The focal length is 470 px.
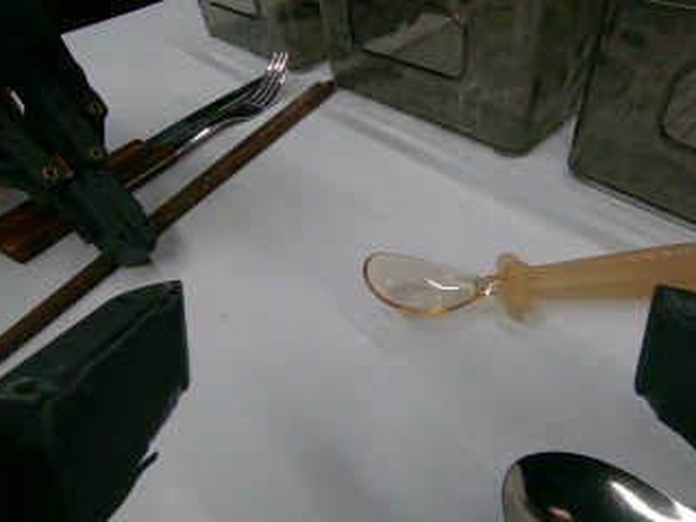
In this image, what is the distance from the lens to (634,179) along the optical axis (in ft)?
0.63

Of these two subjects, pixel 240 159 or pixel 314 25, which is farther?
pixel 314 25

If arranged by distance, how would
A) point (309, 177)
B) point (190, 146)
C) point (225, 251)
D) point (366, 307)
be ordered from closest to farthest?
point (366, 307), point (225, 251), point (309, 177), point (190, 146)

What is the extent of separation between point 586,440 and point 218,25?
1.317 feet

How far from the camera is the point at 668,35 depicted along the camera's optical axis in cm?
15.3

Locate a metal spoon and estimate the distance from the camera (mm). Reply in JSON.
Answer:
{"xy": [588, 494], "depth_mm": 110}

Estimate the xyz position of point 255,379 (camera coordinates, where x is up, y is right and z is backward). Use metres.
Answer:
(-0.041, -0.032, -0.165)

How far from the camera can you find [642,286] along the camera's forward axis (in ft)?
0.52

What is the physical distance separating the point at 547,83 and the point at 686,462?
161 mm

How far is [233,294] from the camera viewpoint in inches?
7.69

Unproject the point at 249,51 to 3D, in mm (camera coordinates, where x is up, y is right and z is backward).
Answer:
(166, -78, -376)

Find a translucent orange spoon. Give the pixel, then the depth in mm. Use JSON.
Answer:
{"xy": [555, 279], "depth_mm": 164}

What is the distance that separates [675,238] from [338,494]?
15.7cm

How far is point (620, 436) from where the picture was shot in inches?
5.18

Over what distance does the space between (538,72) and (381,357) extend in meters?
0.14

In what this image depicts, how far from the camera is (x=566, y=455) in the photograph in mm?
117

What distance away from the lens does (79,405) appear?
57mm

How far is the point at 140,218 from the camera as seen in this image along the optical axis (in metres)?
0.21

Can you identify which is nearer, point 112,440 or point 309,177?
point 112,440
